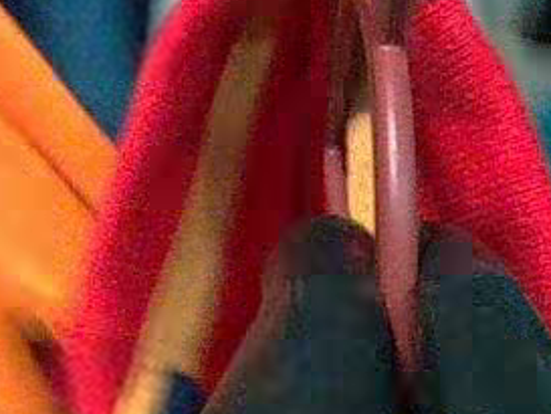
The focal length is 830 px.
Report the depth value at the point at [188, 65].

12.0 centimetres.

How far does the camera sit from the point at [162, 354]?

14.6 centimetres.

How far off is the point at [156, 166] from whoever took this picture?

13.2 centimetres.

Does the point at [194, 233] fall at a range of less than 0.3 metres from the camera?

Yes.

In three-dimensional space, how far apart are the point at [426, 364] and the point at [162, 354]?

8.4 centimetres.

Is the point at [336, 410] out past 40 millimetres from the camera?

Yes.

